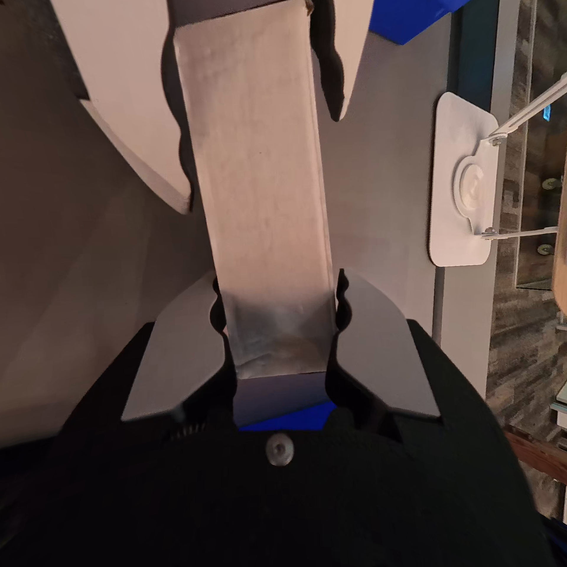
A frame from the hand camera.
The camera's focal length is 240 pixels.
**Question:** Which would the camera see as farther away: the central screw @ x=280, y=449 or the white mailer box @ x=257, y=172?
**Answer:** The white mailer box, I'd say.

**Question:** Find which of point x=255, y=325 and point x=523, y=442 lies farther from the camera.
**Answer:** My answer is point x=523, y=442.

**Question:** Can you tell me whether point x=527, y=363 or point x=299, y=174 is closer to the camera?
**Answer:** Looks like point x=299, y=174.

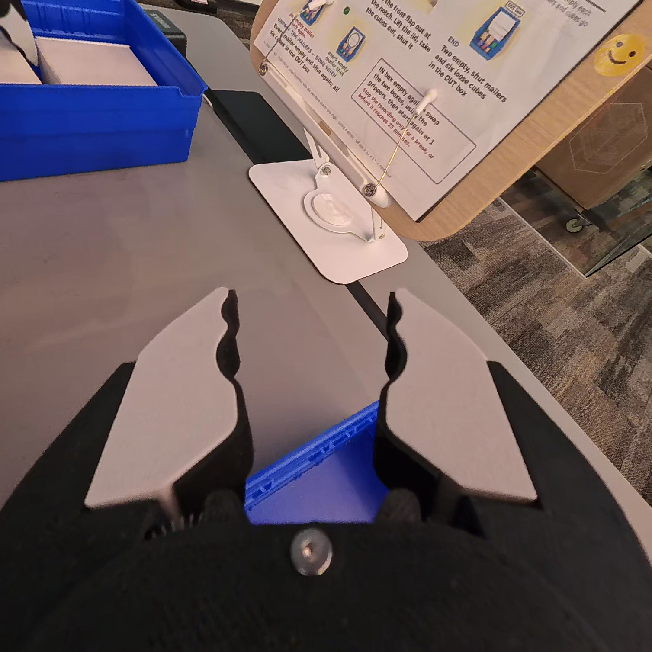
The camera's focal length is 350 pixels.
**Question:** Which would the camera see as farther away: the grey table @ x=36, y=275 or point x=515, y=314?
**Answer:** Point x=515, y=314, I'd say.

**Question:** Find which of point x=637, y=419 and the instruction board @ x=463, y=51 lies farther from the camera.
**Answer:** My answer is point x=637, y=419.

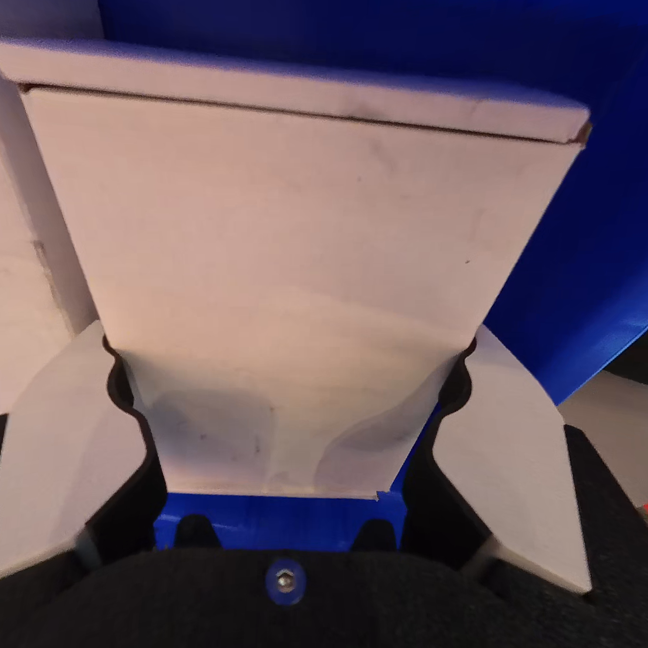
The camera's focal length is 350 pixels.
**Question:** Which would the camera see as farther away: point x=637, y=446 or point x=86, y=458?
**Answer:** Point x=637, y=446, I'd say.

**Question:** Find which of the closed white mailer box @ x=292, y=210 and point x=251, y=366 lies farther from the camera.
**Answer:** My answer is point x=251, y=366.

